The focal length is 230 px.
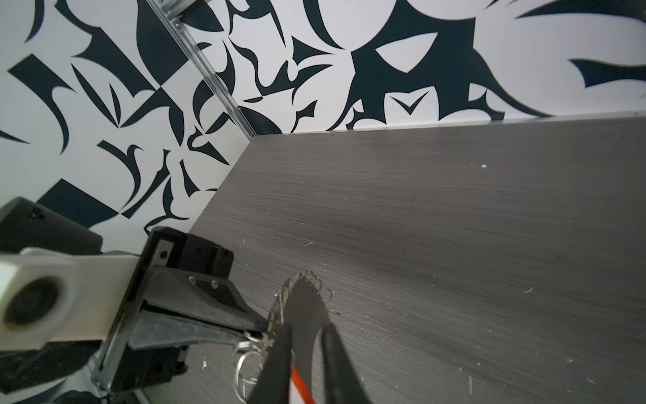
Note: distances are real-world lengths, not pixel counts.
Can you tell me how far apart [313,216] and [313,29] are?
399mm

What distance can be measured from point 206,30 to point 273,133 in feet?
1.117

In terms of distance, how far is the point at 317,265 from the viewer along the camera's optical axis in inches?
17.55

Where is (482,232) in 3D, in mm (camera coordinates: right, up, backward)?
(274, -41, -354)

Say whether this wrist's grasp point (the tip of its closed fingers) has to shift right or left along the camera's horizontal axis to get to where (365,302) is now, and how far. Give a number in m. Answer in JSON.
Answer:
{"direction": "right", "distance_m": 0.095}

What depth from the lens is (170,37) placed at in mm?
663

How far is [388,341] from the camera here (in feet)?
1.073

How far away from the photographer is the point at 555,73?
38.9 cm

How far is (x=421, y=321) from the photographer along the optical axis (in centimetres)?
32.4

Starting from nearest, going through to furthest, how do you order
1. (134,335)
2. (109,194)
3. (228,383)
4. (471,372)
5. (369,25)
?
(134,335)
(471,372)
(228,383)
(369,25)
(109,194)

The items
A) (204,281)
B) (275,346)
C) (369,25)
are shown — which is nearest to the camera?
(275,346)

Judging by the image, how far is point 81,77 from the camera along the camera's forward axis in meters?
0.530

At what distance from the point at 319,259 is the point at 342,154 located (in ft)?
0.911

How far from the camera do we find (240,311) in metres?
0.144

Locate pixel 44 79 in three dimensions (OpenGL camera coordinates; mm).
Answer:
(-571, 254, -488)

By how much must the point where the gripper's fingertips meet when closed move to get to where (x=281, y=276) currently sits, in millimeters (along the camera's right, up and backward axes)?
(-55, -90, -373)

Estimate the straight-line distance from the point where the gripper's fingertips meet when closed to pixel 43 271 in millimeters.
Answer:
123

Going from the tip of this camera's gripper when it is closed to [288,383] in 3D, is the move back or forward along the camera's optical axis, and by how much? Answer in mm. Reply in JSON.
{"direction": "back", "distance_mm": 19}

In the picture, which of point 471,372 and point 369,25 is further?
point 369,25

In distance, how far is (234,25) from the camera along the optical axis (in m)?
0.588

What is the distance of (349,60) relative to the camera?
0.529 meters

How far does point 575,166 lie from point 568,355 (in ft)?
0.872

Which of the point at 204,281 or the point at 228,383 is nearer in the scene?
the point at 204,281

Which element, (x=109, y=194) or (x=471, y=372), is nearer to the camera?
(x=471, y=372)

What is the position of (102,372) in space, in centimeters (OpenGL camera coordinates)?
(-13.0, -9.9, -14.2)

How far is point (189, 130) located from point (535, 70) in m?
0.859
